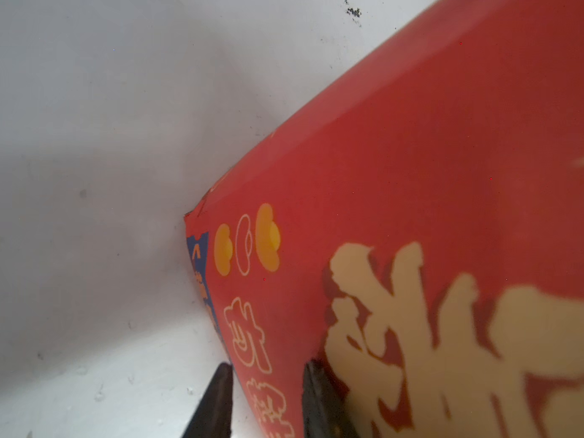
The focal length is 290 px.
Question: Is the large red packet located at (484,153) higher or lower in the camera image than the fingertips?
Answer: Higher.

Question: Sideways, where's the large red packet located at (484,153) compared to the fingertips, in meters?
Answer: Right by 0.038 meters.

